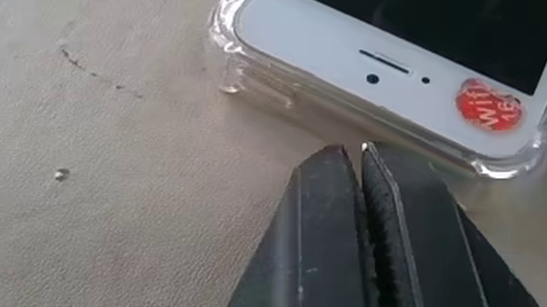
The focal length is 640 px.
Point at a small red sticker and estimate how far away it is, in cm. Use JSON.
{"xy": [491, 110], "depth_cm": 10.4}
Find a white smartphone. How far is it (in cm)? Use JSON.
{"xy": [398, 7], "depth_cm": 12.0}
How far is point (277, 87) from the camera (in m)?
0.11
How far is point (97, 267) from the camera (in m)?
0.09
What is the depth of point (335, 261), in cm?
6.7
